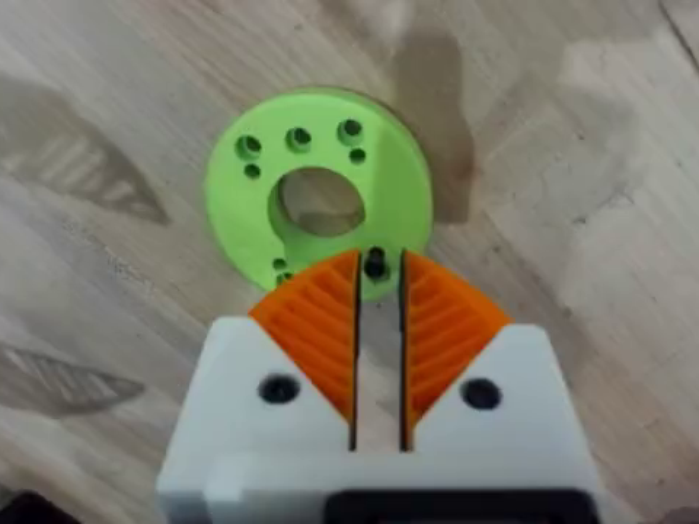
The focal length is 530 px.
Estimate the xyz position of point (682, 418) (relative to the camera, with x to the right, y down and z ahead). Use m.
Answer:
(0.166, 0.078, 0.260)

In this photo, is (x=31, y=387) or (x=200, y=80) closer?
(x=200, y=80)

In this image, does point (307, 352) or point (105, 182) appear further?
point (105, 182)

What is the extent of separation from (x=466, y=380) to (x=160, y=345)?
7.03 inches

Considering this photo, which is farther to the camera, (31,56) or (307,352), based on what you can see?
(31,56)

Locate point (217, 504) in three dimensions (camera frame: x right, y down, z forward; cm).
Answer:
(-2.7, 4.9, 11.0)

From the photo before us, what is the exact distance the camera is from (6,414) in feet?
0.994

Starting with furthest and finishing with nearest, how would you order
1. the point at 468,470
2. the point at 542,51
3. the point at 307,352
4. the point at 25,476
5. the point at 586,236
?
the point at 25,476 → the point at 586,236 → the point at 542,51 → the point at 307,352 → the point at 468,470

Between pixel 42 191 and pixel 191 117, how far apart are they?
7.8 cm

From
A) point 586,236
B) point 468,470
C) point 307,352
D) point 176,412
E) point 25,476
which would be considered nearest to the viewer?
point 468,470

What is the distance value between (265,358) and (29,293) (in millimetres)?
172

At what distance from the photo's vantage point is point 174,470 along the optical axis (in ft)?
0.377

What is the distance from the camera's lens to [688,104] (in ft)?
0.623

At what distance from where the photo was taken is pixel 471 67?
19.2 centimetres

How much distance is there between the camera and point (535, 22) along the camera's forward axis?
7.19 inches

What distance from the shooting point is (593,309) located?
0.770ft

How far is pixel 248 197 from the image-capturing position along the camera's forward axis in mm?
204

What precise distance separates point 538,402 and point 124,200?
18.5cm

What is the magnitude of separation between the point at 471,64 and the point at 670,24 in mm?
69

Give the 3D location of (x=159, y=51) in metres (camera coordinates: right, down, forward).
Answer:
(-0.071, -0.079, 0.200)

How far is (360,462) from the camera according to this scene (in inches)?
4.44

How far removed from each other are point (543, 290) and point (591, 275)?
0.069 ft

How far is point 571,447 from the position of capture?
0.381ft
